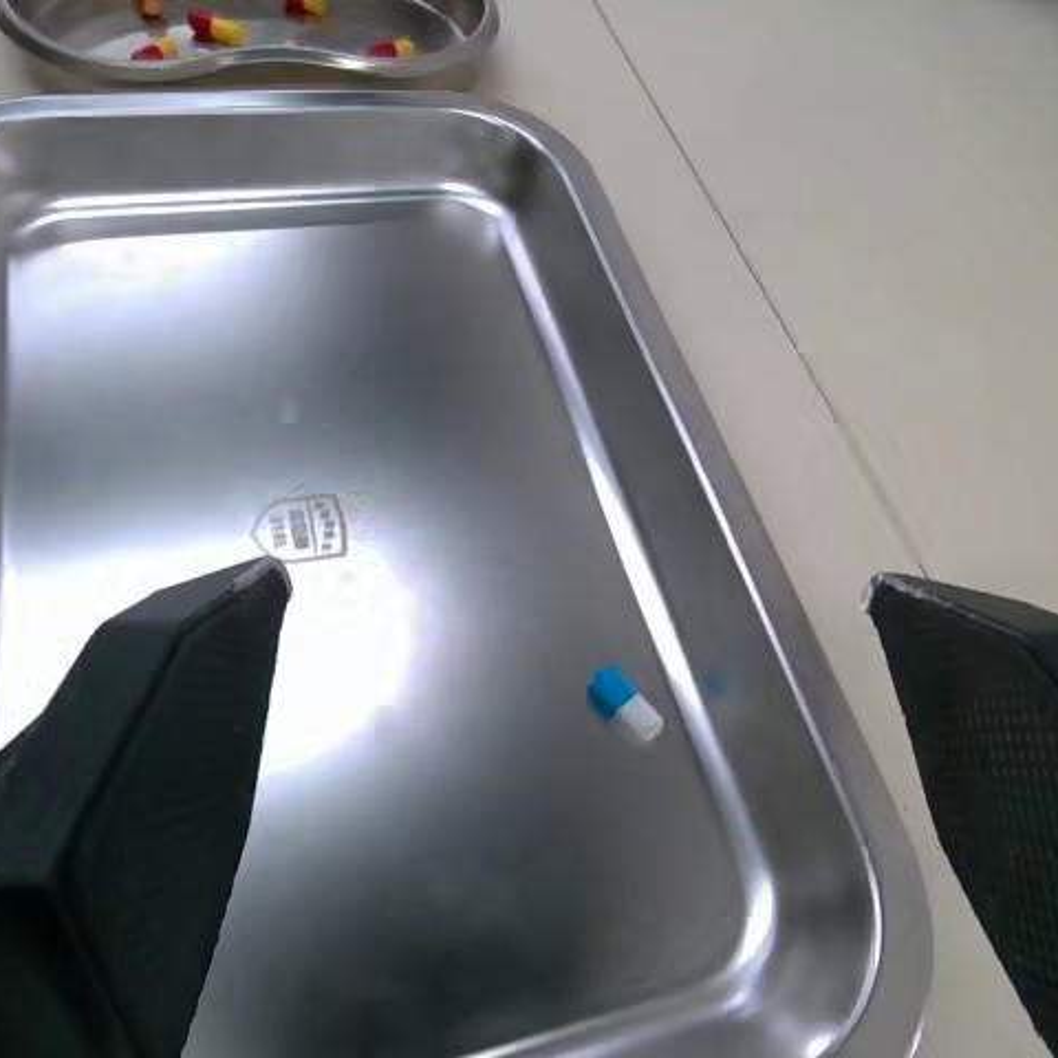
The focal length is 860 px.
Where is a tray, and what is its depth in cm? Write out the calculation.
Pixel: (298, 56)
Edge pixels: (18, 44), (490, 44)
Apparent size = 490 − 18 = 472 px
True size ≈ 16.0 cm
Distance = focal length × true size ÷ apparent size = 860 × 16.0 ÷ 472 = 29.2 cm
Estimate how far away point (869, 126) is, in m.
0.378
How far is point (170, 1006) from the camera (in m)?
0.068
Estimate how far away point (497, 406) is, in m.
0.257
